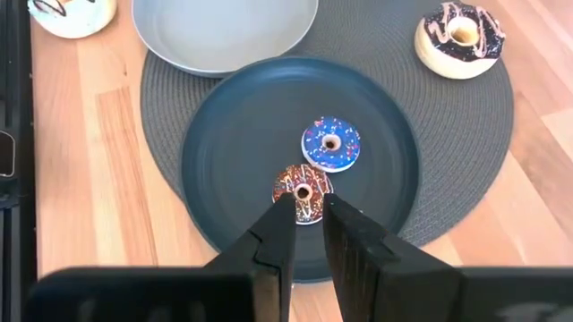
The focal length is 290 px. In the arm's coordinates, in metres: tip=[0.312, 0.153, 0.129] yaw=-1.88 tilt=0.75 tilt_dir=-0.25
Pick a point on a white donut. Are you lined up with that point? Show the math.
White donut: at (72, 18)
Going straight down, the gripper lands at: (308, 246)
Error right in the image ≈ -0.241 m
Error up in the image ≈ 0.228 m
Image right, in the arm's axes = (cos(yaw), sin(yaw)) = (cos(-1.88), sin(-1.88)) = (-0.304, -0.953)
Image up, in the arm's axes = (-sin(yaw), cos(yaw)) = (0.953, -0.304)
Move = error right * image right + error up * image up = -0.241 * (-0.304, -0.953) + 0.228 * (0.953, -0.304) = (0.291, 0.160) m
Target = tip + move = (0.312, 0.153) + (0.291, 0.160) = (0.603, 0.313) m
Distance to move = sqrt(0.291^2 + 0.160^2) = 0.332 m
Lined up (within 0.02 m)? 0.332 >= 0.02, so no
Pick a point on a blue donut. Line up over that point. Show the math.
Blue donut: at (331, 137)
Going straight down, the gripper lands at: (308, 246)
Error right in the image ≈ 0.022 m
Error up in the image ≈ 0.088 m
Image right, in the arm's axes = (cos(yaw), sin(yaw)) = (cos(-1.88), sin(-1.88)) = (-0.304, -0.953)
Image up, in the arm's axes = (-sin(yaw), cos(yaw)) = (0.953, -0.304)
Move = error right * image right + error up * image up = 0.022 * (-0.304, -0.953) + 0.088 * (0.953, -0.304) = (0.077, -0.048) m
Target = tip + move = (0.312, 0.153) + (0.077, -0.048) = (0.389, 0.105) m
Distance to move = sqrt(0.077^2 + (-0.048)^2) = 0.091 m
Lined up already (within 0.02 m)? 0.091 >= 0.02, so no
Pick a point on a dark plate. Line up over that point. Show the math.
Dark plate: at (257, 112)
Going straight down, the gripper lands at: (308, 246)
Error right in the image ≈ -0.044 m
Error up in the image ≈ 0.119 m
Image right, in the arm's axes = (cos(yaw), sin(yaw)) = (cos(-1.88), sin(-1.88)) = (-0.304, -0.953)
Image up, in the arm's axes = (-sin(yaw), cos(yaw)) = (0.953, -0.304)
Move = error right * image right + error up * image up = -0.044 * (-0.304, -0.953) + 0.119 * (0.953, -0.304) = (0.127, 0.006) m
Target = tip + move = (0.312, 0.153) + (0.127, 0.006) = (0.439, 0.159) m
Distance to move = sqrt(0.127^2 + 0.006^2) = 0.127 m
Lined up already (within 0.02 m)? 0.127 >= 0.02, so no
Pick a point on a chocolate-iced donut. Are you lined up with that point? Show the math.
Chocolate-iced donut: at (460, 36)
Going straight down, the gripper lands at: (308, 246)
Error right in the image ≈ 0.151 m
Error up in the image ≈ 0.193 m
Image right, in the arm's axes = (cos(yaw), sin(yaw)) = (cos(-1.88), sin(-1.88)) = (-0.304, -0.953)
Image up, in the arm's axes = (-sin(yaw), cos(yaw)) = (0.953, -0.304)
Move = error right * image right + error up * image up = 0.151 * (-0.304, -0.953) + 0.193 * (0.953, -0.304) = (0.138, -0.203) m
Target = tip + move = (0.312, 0.153) + (0.138, -0.203) = (0.450, -0.050) m
Distance to move = sqrt(0.138^2 + (-0.203)^2) = 0.245 m
Lined up (within 0.02 m)? 0.245 >= 0.02, so no
